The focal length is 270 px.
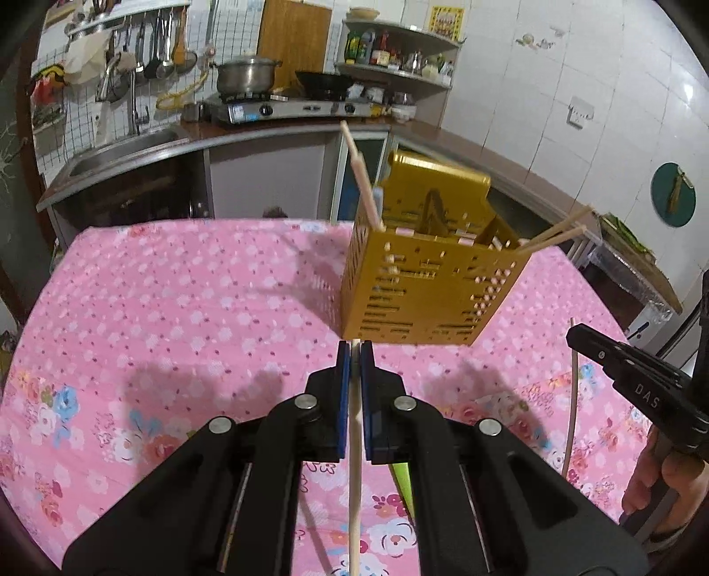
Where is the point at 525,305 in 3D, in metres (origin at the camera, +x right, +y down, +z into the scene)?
(0.262, 0.036, 0.360)

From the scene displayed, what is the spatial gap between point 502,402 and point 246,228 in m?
0.393

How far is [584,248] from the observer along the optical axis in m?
0.754

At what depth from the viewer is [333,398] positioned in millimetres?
76

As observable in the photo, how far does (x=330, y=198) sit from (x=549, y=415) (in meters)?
1.251

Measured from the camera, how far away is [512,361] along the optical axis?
0.278m

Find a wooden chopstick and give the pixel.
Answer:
[355, 488]

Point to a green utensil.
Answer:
(403, 479)

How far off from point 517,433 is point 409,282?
19.7 centimetres

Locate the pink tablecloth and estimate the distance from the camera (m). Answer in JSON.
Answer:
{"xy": [177, 310], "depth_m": 0.246}

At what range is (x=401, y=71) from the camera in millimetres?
1229

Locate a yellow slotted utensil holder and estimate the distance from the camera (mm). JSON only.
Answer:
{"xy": [426, 284], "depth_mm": 221}

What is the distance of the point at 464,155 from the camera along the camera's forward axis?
101.9cm

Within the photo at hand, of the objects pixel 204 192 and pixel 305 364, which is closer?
pixel 305 364

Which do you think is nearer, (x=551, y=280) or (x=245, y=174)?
(x=551, y=280)

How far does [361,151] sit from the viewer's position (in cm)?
120.8

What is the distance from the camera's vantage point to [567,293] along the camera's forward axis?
1.367 ft

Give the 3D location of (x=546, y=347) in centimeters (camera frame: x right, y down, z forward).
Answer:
(26.4, 8.9, 30.2)

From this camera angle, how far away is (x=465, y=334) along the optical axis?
27.6 cm

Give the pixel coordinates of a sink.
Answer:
(120,151)

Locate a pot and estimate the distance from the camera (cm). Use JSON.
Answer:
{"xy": [248, 80], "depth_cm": 78.2}

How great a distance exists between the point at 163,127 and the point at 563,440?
150.8 cm

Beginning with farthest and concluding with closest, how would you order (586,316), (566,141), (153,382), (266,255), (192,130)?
(566,141)
(192,130)
(586,316)
(266,255)
(153,382)
